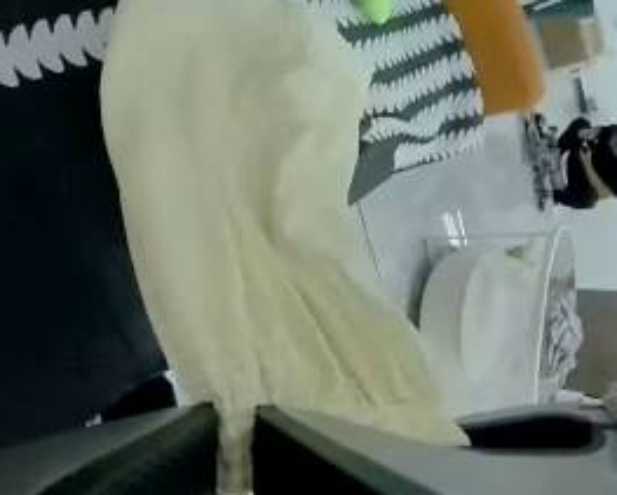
**Question:** From the camera's point of view, is the spot at [442, 184] more than 2800 mm away?
**Answer:** No

**Question:** distance camera the spot at [395, 163]
**Answer:** 528 mm

**Question:** Find how much deeper the spot at [484, 362] is than the spot at [484, 95] in this image.
**Answer:** 629 mm

**Question:** distance from camera to the spot at [451, 125]?
**Answer:** 596 mm

**Question:** Compare the spot at [529, 123] with the spot at [416, 85]: which one is closer to the camera?
**Answer:** The spot at [416, 85]

**Question:** How far does the spot at [416, 85] sit from the spot at [484, 362]?
**Answer:** 1041 mm

